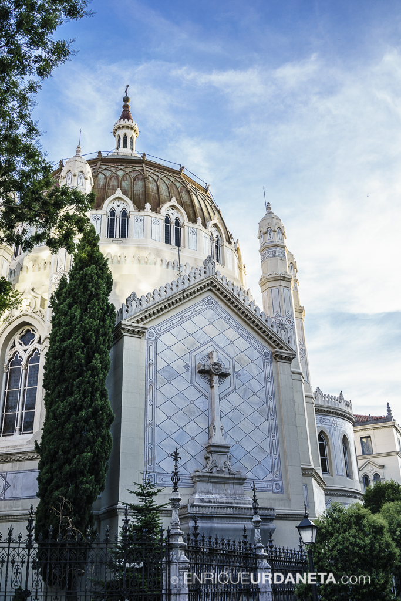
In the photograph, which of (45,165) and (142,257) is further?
(142,257)

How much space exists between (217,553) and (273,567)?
2.87 m

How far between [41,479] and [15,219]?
26.7 feet

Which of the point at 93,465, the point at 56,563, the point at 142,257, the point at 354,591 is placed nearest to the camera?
the point at 56,563

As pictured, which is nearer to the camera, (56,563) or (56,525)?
(56,563)

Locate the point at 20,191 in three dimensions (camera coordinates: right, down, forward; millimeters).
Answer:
(-5000, -3037, 15828)

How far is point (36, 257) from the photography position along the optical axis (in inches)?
1159

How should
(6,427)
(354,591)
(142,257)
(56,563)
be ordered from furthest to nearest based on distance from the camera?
(142,257), (6,427), (354,591), (56,563)

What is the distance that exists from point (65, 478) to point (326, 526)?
26.1 ft

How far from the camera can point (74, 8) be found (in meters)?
15.1

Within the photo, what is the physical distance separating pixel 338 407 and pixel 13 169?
83.3 ft

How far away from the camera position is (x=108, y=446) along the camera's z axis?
18.8 m

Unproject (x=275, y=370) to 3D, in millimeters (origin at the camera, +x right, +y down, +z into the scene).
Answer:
(3348, 3124, 25625)

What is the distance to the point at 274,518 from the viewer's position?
864 inches

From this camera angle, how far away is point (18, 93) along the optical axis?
50.7 feet

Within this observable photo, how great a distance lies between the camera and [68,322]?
2019cm

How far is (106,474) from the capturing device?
18.8 m

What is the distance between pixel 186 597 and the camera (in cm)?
1188

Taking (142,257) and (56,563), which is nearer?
(56,563)

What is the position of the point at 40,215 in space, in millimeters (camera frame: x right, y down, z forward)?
(-4530, -2407, 16188)

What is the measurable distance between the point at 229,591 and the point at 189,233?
22.3 meters

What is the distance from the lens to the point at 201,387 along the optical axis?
23.3 m

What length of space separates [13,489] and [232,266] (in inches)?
751
